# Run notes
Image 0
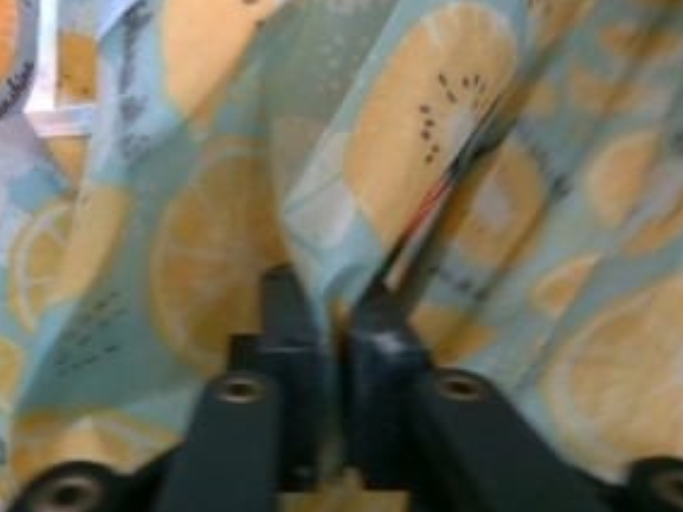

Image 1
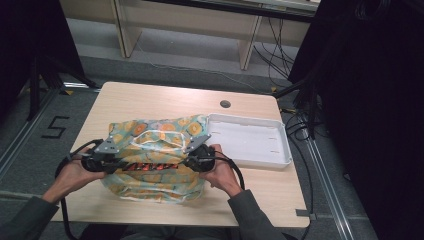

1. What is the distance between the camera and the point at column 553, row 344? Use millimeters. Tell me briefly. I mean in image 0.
156 mm, roughly.
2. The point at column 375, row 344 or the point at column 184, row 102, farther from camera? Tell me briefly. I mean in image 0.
The point at column 184, row 102.
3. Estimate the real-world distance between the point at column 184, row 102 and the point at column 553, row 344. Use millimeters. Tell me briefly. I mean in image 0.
Roughly 119 mm.
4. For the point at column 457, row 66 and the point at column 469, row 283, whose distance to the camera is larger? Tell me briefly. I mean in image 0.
The point at column 469, row 283 is more distant.
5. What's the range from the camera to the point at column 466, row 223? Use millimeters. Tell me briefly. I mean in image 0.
It's 172 mm away.
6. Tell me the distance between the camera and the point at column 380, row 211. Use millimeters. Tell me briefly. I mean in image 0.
Its depth is about 87 mm.
